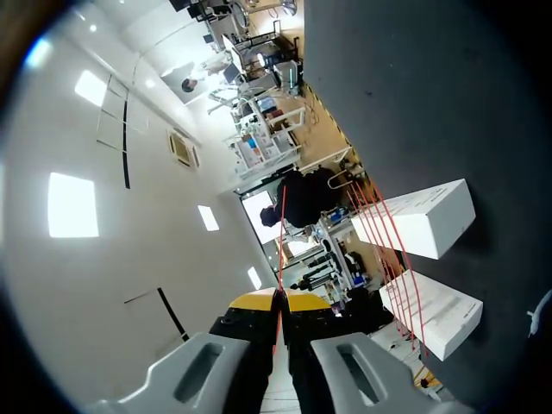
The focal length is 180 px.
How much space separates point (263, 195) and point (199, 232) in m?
1.65

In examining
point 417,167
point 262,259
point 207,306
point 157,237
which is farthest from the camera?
point 262,259

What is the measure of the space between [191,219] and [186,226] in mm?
248

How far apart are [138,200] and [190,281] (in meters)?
1.31

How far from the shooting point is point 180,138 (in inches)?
146.16

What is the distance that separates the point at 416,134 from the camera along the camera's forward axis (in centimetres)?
21.6

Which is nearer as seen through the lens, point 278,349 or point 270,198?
point 270,198

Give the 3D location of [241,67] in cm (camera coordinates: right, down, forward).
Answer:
(-43.3, -160.8, 153.9)

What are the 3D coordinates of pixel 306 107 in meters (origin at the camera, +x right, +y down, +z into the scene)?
(0.419, -1.662, 2.560)

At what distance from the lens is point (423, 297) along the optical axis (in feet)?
0.87

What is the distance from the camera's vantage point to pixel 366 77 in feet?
0.81

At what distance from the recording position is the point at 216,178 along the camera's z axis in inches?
191.33

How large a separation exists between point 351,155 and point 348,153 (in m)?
0.07

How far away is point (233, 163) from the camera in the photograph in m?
4.79

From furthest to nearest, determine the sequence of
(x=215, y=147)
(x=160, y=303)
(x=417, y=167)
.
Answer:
(x=215, y=147), (x=160, y=303), (x=417, y=167)

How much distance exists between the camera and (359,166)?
1.95 m

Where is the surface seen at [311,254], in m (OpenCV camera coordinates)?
(1.061, 1.457, 5.995)

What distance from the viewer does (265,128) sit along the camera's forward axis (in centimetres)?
281.4

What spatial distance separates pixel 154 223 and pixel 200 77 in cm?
226.8

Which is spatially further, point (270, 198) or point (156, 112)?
point (156, 112)

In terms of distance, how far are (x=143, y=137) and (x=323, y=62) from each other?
10.480ft

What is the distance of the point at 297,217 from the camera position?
5.164 feet

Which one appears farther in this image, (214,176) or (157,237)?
(214,176)
